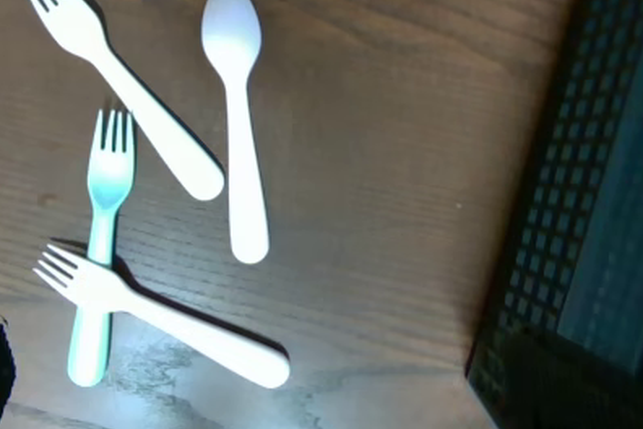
Operator: does the gripper's pointing line pass within 40 mm of the fork @ [70, 18]
Robot: no
Operator: How far ahead of your fingertips is the spoon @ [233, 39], counting only the way the gripper faces? Give it in millimetres. Roughly is fine.
Robot: roughly 231 mm
Operator: Which way should you move, and how far in each direction, so you point directly at the spoon? Give it in millimetres. Roughly is fine.
Robot: left by 9 mm; up by 4 mm
Operator: Where's the white handle @ [257, 361] relative to you, gripper frame, all three ways? Give it in millimetres. Roughly is fine.
Robot: right by 5 mm; down by 170 mm; forward by 158 mm
Operator: Relative to my fingertips, how far to the side is the dark basket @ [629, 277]? Give it in millimetres. Roughly is fine.
Robot: right by 231 mm
Operator: Give me the depth of the fork @ [70, 18]. Give it in millimetres. Roughly is fine.
Robot: roughly 296 mm
Operator: Give the along-axis distance from the fingertip plane to the dark basket. Give it in millimetres. Roughly is fine.
Robot: roughly 185 mm
